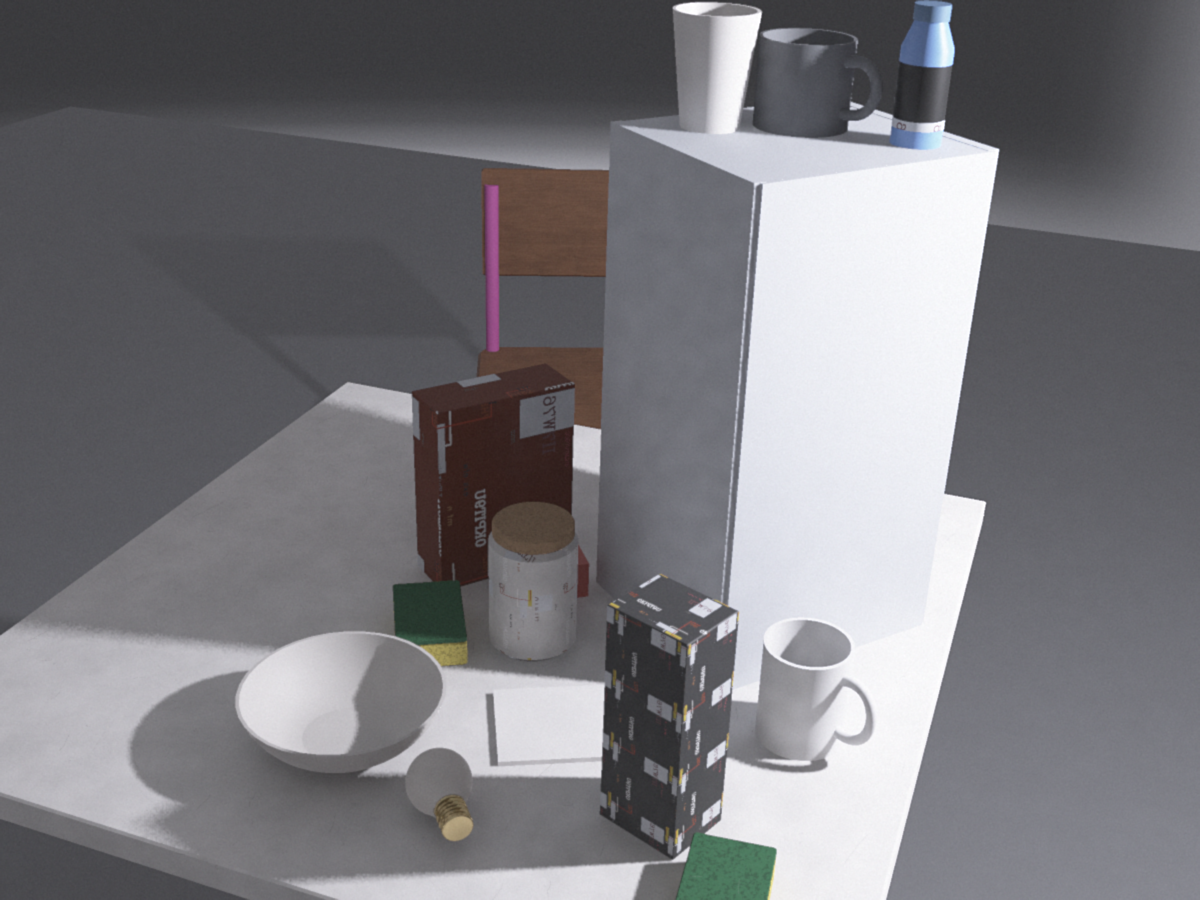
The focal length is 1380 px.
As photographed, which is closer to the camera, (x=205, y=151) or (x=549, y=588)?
(x=549, y=588)

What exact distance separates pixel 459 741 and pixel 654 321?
41.0 cm

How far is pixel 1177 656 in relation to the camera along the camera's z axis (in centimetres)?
279.5

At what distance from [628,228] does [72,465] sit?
8.358 ft

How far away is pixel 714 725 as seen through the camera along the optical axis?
1.062 metres

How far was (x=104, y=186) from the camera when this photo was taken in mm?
5571

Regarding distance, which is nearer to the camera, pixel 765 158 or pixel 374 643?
pixel 765 158

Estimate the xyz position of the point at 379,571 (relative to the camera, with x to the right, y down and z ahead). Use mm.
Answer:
(-233, 128, 1454)

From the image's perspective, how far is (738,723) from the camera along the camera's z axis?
1240 millimetres

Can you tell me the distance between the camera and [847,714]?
1.257m

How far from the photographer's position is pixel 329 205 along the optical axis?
17.797 ft

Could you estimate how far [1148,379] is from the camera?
4.084m

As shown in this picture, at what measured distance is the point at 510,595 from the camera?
50.47 inches

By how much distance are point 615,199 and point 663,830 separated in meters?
0.556

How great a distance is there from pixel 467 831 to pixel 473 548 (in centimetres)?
39.8

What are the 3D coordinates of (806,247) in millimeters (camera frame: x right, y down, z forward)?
(167, -164, 1111)

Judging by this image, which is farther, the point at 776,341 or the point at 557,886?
the point at 776,341
